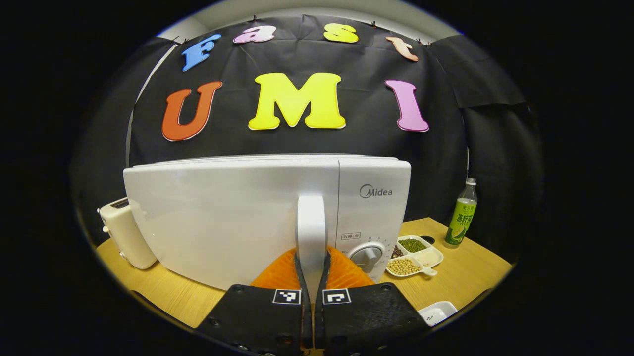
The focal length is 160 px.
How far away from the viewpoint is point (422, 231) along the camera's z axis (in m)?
0.377

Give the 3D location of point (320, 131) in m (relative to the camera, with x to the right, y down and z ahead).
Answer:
(0.018, -0.186, 0.512)

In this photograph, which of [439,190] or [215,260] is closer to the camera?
[215,260]

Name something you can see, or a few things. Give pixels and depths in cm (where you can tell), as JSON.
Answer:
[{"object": "green bottle", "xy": [459, 213]}, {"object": "small white plate", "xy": [437, 312]}, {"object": "cream toaster", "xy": [121, 233]}, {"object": "wooden table", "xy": [466, 274]}, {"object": "white microwave", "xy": [223, 217], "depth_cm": 12.1}]

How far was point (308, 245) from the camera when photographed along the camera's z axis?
0.104 metres

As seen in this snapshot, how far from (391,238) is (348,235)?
0.155ft

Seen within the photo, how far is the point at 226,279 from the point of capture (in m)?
0.135

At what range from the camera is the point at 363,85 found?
49.4cm

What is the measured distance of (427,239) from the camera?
322 mm

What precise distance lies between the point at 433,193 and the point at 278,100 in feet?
2.446

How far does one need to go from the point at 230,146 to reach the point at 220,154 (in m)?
0.050

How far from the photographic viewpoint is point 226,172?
114 mm

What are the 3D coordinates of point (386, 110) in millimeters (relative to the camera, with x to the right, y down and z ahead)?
(267, -298, 499)

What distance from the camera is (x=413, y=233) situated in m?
0.376

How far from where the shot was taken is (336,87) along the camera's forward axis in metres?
0.498

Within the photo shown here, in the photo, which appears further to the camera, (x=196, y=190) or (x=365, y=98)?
(x=365, y=98)

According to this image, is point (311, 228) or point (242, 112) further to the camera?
point (242, 112)

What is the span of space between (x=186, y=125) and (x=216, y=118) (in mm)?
144
